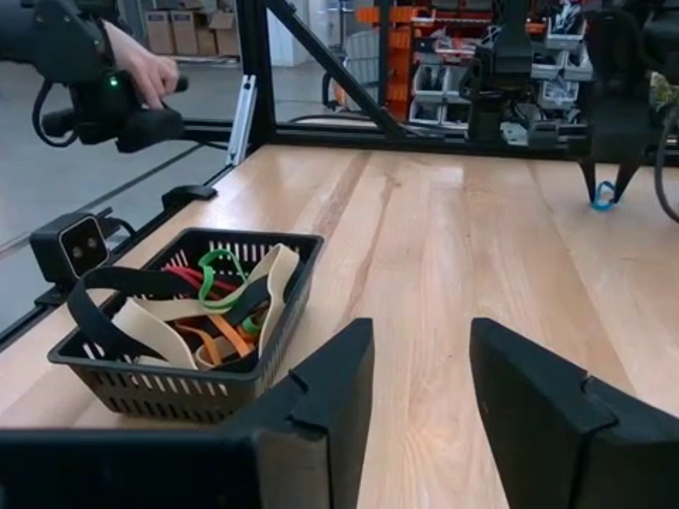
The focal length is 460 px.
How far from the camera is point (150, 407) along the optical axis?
10.36 inches

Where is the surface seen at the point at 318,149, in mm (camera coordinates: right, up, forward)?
(-32, 173, 760)

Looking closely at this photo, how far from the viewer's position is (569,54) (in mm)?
1974

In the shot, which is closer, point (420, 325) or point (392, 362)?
point (392, 362)

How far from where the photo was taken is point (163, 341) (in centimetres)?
25.6

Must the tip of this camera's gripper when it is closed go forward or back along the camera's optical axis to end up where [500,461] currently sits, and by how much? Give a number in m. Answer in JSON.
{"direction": "back", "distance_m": 0.023}

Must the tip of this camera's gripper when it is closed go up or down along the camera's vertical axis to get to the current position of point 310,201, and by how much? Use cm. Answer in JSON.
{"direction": "up", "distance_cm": 8.4}

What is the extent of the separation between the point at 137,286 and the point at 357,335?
243mm

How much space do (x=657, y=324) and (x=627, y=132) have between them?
0.209 meters

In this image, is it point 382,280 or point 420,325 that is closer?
point 420,325

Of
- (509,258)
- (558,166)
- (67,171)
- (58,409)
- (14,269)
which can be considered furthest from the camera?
(67,171)

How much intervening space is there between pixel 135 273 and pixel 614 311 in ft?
1.165

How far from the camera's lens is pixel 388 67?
8.158ft

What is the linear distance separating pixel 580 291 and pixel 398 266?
0.160 meters

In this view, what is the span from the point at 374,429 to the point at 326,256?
0.207 metres

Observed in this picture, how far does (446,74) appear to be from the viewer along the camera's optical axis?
2.130 meters

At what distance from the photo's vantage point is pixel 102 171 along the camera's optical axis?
2.682 m

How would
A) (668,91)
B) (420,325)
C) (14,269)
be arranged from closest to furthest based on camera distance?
(420,325), (668,91), (14,269)

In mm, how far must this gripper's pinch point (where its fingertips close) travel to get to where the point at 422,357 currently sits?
218

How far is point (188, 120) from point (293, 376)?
81.3 cm

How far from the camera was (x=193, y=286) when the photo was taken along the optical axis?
1.045ft

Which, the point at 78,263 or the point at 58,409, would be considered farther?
the point at 78,263

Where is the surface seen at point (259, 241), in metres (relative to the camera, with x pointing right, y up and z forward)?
(-0.061, 0.010, 0.360)

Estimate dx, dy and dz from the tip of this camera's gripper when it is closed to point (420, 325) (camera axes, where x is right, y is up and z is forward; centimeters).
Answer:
(4.3, -3.5, 23.7)

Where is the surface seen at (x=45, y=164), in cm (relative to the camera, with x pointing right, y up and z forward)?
(-170.0, 52.1, 279.1)

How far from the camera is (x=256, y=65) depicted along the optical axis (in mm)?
714

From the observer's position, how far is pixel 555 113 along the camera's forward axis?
2081 millimetres
